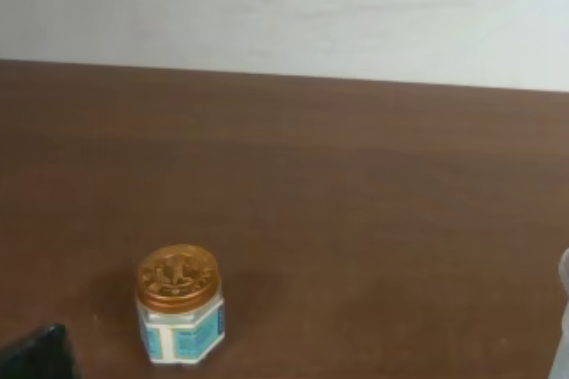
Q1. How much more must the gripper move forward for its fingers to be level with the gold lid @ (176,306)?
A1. It's 13.6 centimetres.

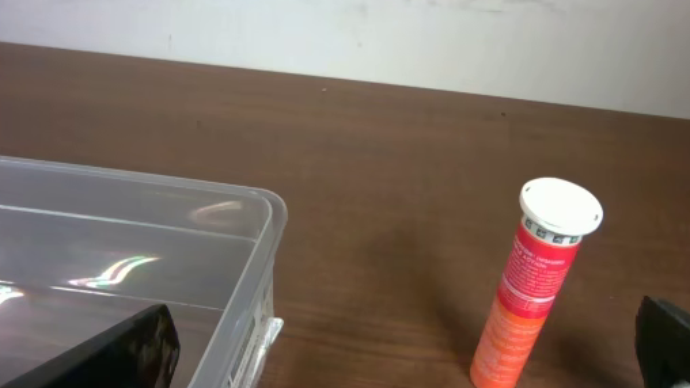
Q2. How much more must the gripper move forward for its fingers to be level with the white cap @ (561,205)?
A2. It's 9.1 centimetres.

